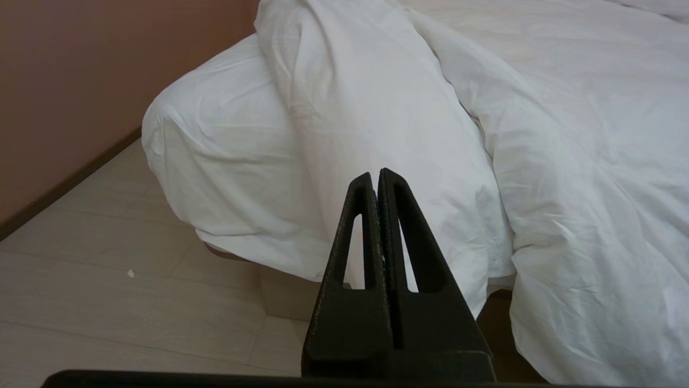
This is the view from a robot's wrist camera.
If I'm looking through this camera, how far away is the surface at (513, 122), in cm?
approx. 40.2 cm

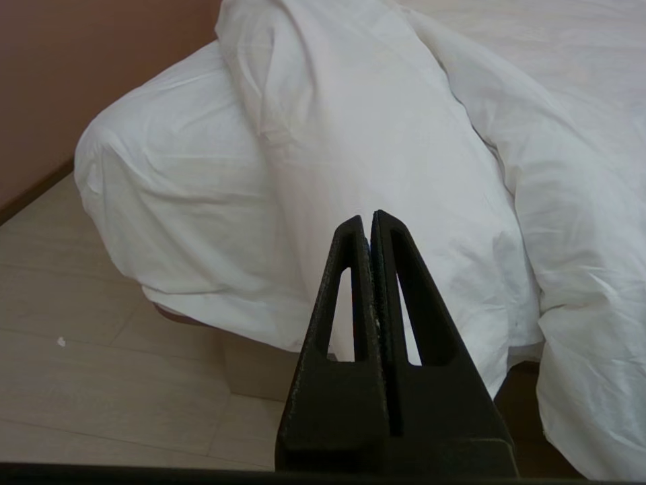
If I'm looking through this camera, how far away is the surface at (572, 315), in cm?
approx. 36.6 cm

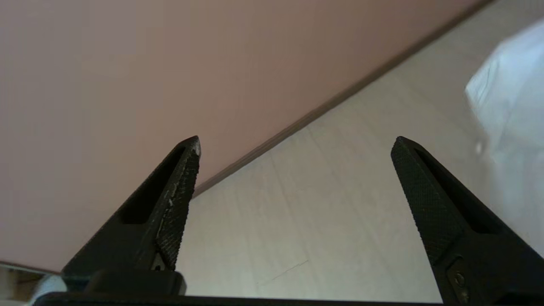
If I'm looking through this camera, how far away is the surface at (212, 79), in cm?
approx. 87.9 cm

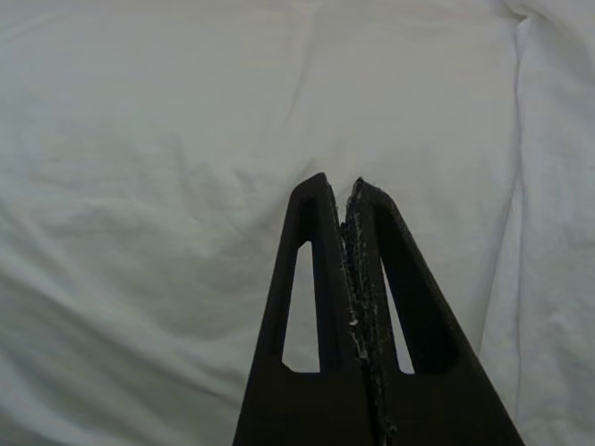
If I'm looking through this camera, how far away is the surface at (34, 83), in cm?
approx. 45.8 cm

